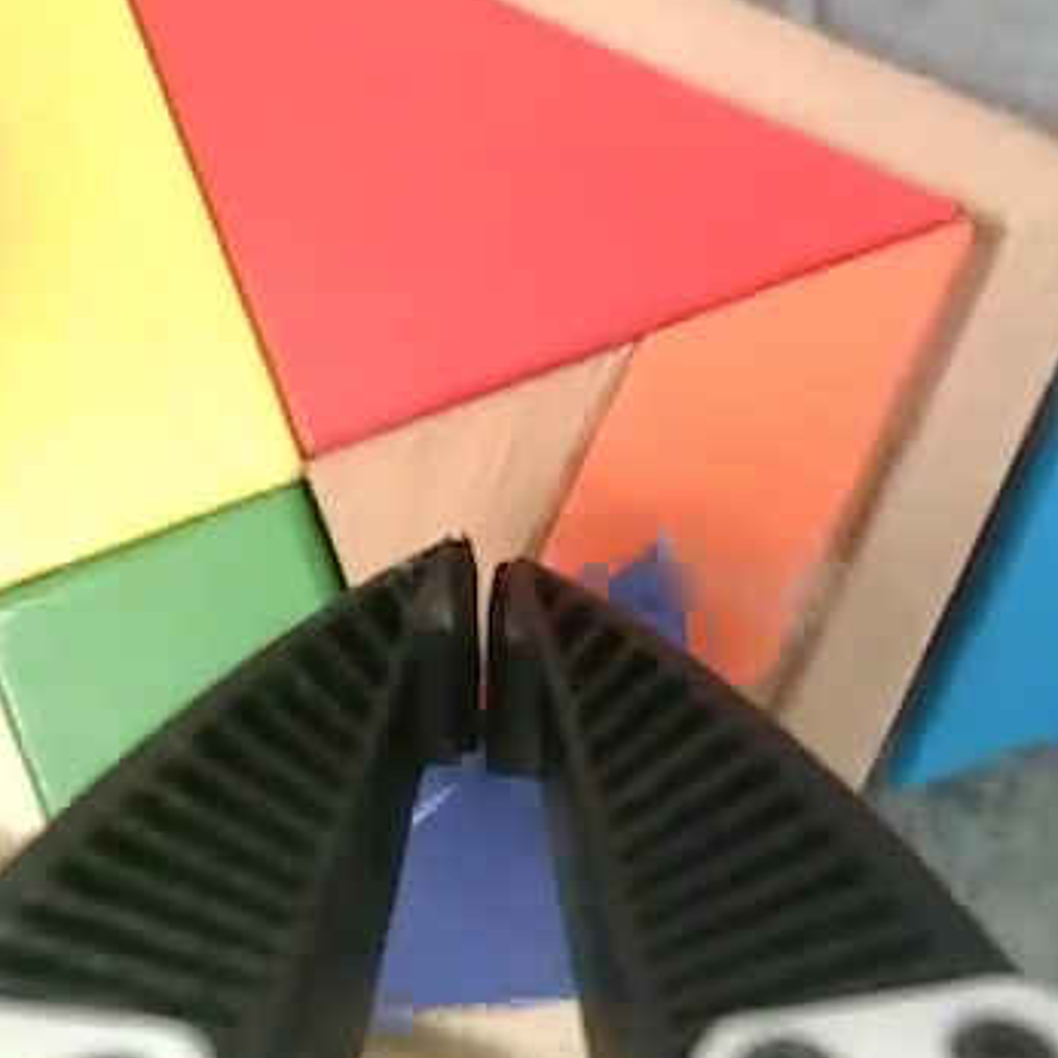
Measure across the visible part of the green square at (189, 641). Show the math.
True size ≈ 3.5 cm
Endpoints: (3, 711), (339, 586)
Size in pixels = √((339 - 3)² + (711 - 586)²) = 358 px
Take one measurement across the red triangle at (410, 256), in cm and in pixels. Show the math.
True size ≈ 4.7 cm
Endpoints: (326, 447), (518, 14)
Size in pixels = √((518 - 326)² + (447 - 14)²) = 474 px
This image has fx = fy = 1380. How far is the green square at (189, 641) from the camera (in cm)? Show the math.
Distance = focal length × true size / size in pixels = 1380 × 3.5 / 358 = 13.5 cm
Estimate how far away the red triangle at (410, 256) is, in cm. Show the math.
Distance = focal length × true size / size in pixels = 1380 × 4.7 / 474 = 13.7 cm
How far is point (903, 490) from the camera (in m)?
0.135
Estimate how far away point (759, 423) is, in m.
0.136
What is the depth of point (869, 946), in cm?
8.2
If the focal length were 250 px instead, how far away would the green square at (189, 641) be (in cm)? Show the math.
Distance = focal length × true size / size in pixels = 250 × 3.5 / 358 = 2.4 cm
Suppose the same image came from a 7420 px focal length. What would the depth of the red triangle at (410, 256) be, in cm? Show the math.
Distance = focal length × true size / size in pixels = 7420 × 4.7 / 474 = 73.6 cm
